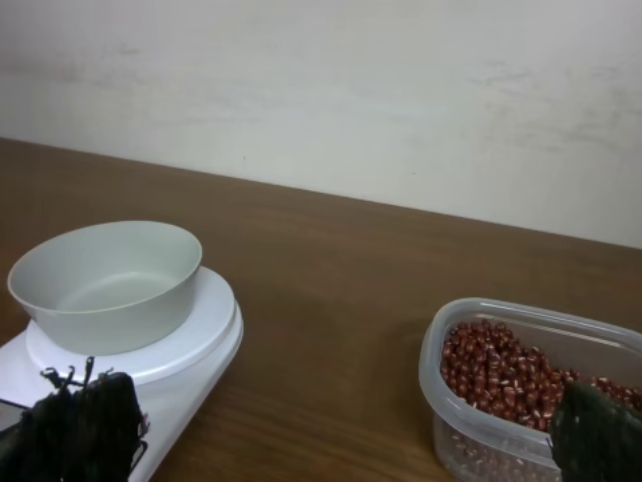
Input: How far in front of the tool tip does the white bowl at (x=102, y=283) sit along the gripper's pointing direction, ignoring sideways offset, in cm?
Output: The white bowl at (x=102, y=283): 22.9 cm.
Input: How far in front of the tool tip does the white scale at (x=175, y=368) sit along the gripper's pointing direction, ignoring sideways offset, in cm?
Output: The white scale at (x=175, y=368): 15.5 cm.
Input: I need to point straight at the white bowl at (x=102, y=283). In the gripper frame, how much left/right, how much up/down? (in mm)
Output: The sideways and vertical offset from the gripper's axis to the white bowl at (x=102, y=283) is 203 mm to the left and 105 mm down.
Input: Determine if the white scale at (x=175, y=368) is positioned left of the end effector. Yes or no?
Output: yes
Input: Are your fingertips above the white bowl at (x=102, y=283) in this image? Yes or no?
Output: No.
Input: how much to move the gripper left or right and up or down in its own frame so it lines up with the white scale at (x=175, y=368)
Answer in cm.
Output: The gripper should go 11.9 cm to the left and 12.7 cm down.
